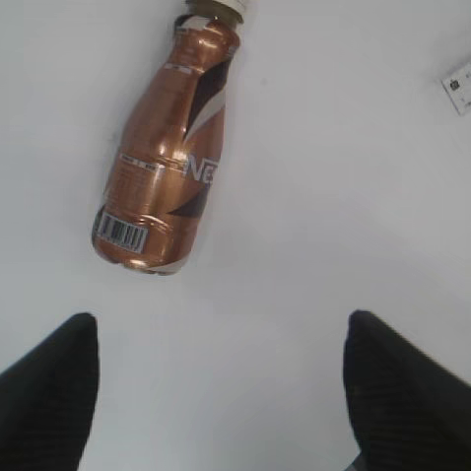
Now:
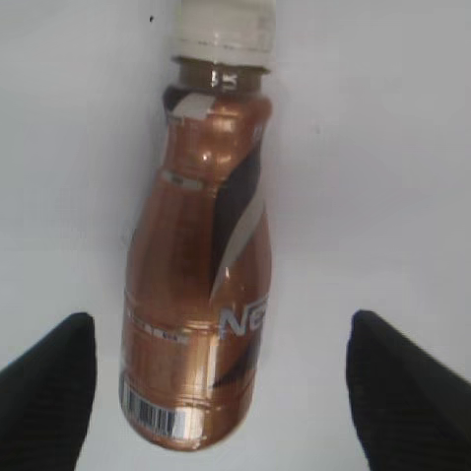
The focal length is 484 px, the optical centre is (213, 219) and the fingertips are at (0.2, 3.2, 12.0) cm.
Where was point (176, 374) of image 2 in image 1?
[148, 197]
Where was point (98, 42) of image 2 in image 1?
out of view
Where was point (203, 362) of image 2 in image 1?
[168, 189]
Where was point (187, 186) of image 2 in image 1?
[181, 71]
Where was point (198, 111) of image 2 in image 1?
[198, 26]
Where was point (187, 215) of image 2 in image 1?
[177, 88]
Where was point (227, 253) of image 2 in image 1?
[198, 118]
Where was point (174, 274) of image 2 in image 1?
[162, 122]
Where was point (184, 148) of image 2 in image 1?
[185, 48]
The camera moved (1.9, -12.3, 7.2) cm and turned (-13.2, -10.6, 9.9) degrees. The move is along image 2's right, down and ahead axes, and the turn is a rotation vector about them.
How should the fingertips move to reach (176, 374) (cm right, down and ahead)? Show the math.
Same point in image 1: (148, 197)
Lens distortion: small
With the camera's turn undone = (148, 197) rotated by (13.2, 10.6, -9.9) degrees = (224, 87)
Shift in y = 87 - 374 = -287 px
Pixels from centre = 87 - 219 = -132 px
Depth = (focal length * move down - pixels from centre * move ahead) / shift = (484 * (-12.3) - (-132) * 7.2) / (-287) = (-5953.2 - (-950.4)) / (-287) = -5002.8 / (-287) = 17.4 cm
Right of the camera = (x - centre x) * depth / focal length = (176 - 213) * 17.4 / 484 = -1.3 cm
Down from the camera = (y - centre y) * depth / focal length = (374 - 219) * 17.4 / 484 = 5.6 cm
Offset = (right, down, depth) - fingertips = (-1.3, 5.6, 17.4) - (0.2, 3.2, 12.0) = (-1.5, 2.4, 5.4) cm
Between the fingers? no
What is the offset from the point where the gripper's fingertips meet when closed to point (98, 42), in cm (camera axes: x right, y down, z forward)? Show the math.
Same point in image 1: out of view, so can't triangulate
Depth by eye ~ 18.6 cm
Right of the camera = (x - centre x) * depth / focal length = (98 - 213) * 18.6 / 484 = -4.4 cm
Down from the camera = (y - centre y) * depth / focal length = (42 - 219) * 18.6 / 484 = -6.8 cm
Offset = (right, down, depth) - fingertips = (-4.4, -6.8, 18.6) - (0.2, 3.2, 12.0) = (-4.6, -10.0, 6.6) cm
Between the fingers? no
